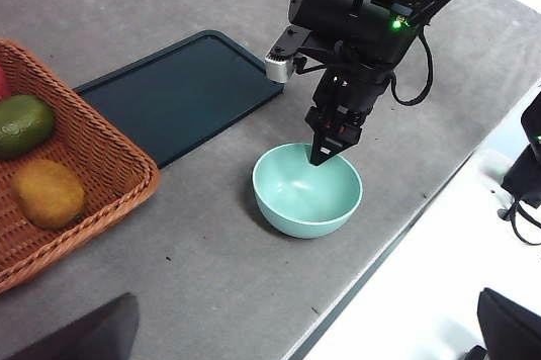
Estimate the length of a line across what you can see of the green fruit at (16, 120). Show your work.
True size ≈ 6.3 cm
Endpoints: (16, 95), (16, 157)
Apparent size = 157 - 95 = 62 px
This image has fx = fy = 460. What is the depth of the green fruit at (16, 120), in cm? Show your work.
Distance from the camera = focal length · true size / apparent size = 460 · 6.3 / 62 = 46.7 cm
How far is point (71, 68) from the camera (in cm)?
60.7
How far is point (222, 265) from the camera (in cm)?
47.4
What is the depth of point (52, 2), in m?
0.680
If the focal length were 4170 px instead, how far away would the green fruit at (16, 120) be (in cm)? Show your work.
Distance from the camera = focal length · true size / apparent size = 4170 · 6.3 / 62 = 423.7 cm
